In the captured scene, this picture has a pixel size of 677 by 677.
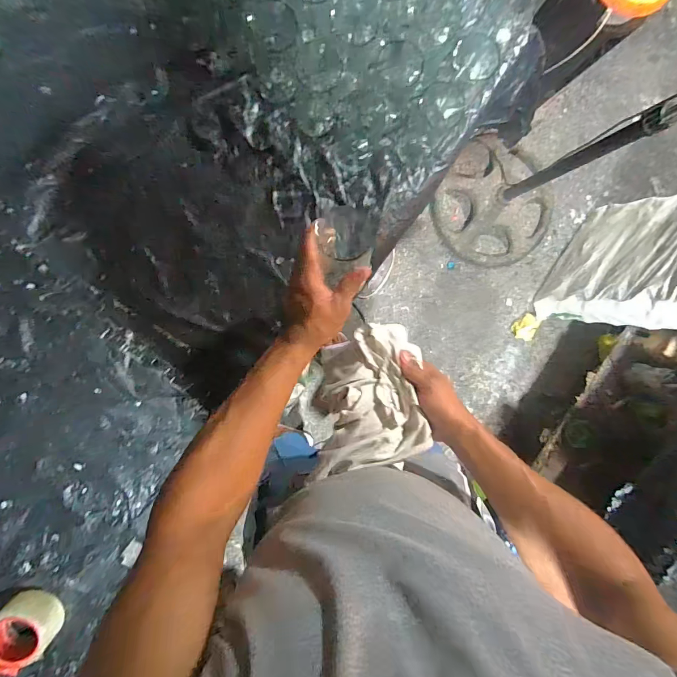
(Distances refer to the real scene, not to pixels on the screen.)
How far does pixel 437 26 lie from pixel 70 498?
1029 millimetres

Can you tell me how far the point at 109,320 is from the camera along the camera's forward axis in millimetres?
644

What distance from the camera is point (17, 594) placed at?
672 mm

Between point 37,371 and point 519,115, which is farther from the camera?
point 519,115

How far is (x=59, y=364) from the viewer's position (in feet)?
2.10

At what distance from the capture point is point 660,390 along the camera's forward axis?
1.12 m

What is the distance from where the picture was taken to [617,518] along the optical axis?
0.93m

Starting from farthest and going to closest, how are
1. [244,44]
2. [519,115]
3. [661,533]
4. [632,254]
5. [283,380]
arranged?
[632,254] > [519,115] > [661,533] > [244,44] > [283,380]

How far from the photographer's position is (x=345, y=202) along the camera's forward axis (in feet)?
2.21

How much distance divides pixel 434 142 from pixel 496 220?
873 millimetres

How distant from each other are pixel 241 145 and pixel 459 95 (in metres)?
0.39

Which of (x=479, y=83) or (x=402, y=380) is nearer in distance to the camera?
(x=402, y=380)

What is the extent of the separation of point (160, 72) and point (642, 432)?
63.49 inches

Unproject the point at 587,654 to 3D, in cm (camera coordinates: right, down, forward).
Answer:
(14.9, 18.9, 22.1)

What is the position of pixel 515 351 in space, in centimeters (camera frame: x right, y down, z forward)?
(72.3, 5.4, 151.1)

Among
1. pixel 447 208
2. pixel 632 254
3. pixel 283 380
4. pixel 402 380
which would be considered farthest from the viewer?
pixel 447 208

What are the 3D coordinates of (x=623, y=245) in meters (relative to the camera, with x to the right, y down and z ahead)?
(0.969, -0.317, 1.257)

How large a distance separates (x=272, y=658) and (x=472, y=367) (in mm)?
1412

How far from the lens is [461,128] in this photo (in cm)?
68.1

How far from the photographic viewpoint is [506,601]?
0.25 meters

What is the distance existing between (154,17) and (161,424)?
0.69 meters

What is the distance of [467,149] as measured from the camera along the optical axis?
4.683ft
